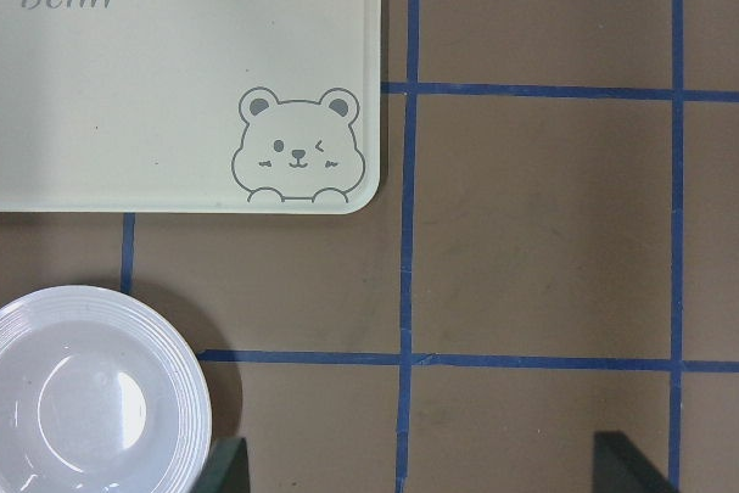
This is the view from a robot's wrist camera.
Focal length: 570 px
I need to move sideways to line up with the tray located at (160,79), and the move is 20.3 cm to the left.
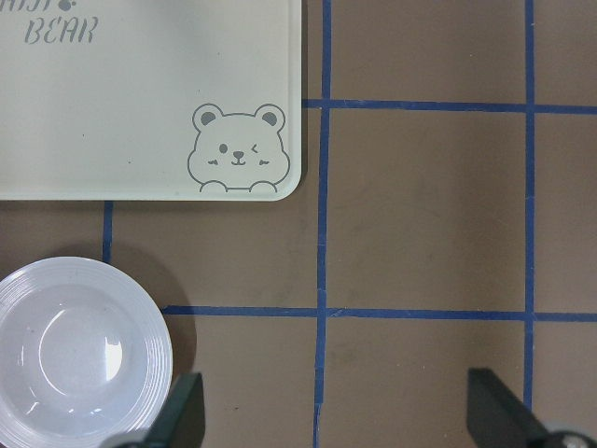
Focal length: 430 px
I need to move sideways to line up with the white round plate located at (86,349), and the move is 25.4 cm to the left.
